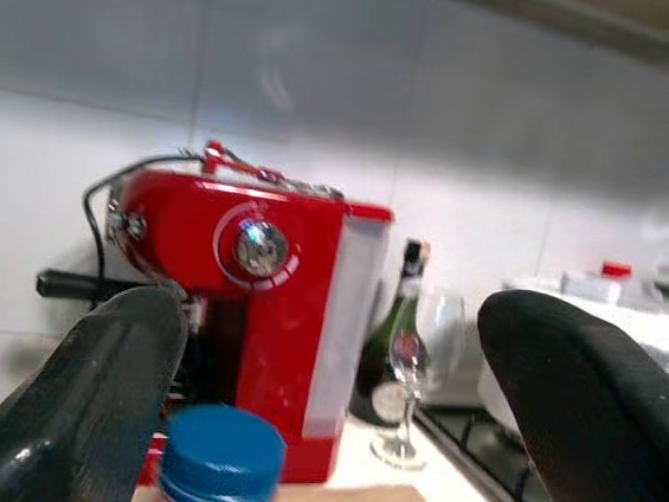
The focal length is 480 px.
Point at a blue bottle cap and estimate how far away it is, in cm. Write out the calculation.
Pixel: (217, 446)
Edges: (164, 454), (281, 472)
Apparent size = √((281 - 164)² + (472 - 454)²) = 118 px
True size ≈ 2.9 cm
Depth = focal length × true size / apparent size = 480 × 2.9 / 118 = 11.8 cm
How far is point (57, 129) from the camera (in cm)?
53.9
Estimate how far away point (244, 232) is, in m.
0.394
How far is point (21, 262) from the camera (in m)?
0.553
